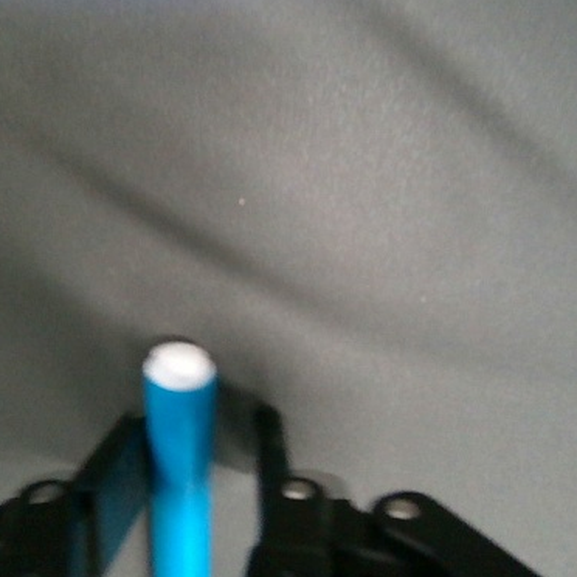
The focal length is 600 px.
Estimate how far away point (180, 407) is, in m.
0.140
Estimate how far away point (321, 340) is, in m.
0.154
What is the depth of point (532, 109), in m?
0.139
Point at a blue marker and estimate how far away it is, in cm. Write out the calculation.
Location: (180, 489)
Opposite edges: (152, 476), (210, 476)
Apparent span = 210 − 152 = 58 px
Actual span ≈ 1.4 cm
Depth = focal length × actual span / apparent span = 600 × 1.4 / 58 = 14.5 cm
